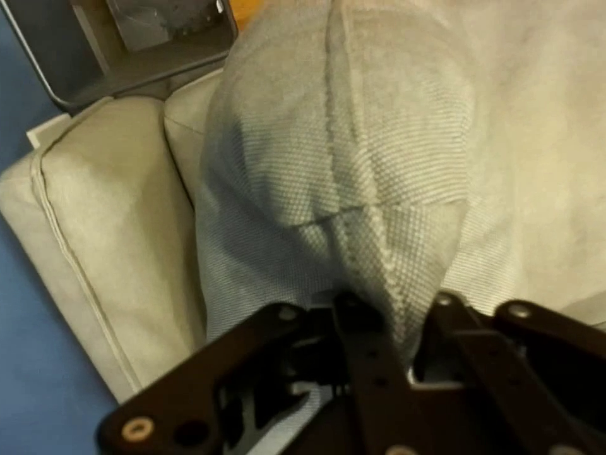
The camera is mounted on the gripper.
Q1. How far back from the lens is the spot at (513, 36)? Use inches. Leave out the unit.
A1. 21.3

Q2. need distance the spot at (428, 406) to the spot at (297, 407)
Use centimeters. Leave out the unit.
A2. 4.3

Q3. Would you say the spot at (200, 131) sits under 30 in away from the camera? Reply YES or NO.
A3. YES

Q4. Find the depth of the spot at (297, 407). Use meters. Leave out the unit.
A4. 0.122

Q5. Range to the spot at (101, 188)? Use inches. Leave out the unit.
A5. 15.5

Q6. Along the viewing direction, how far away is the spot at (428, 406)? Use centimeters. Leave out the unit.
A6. 9.1

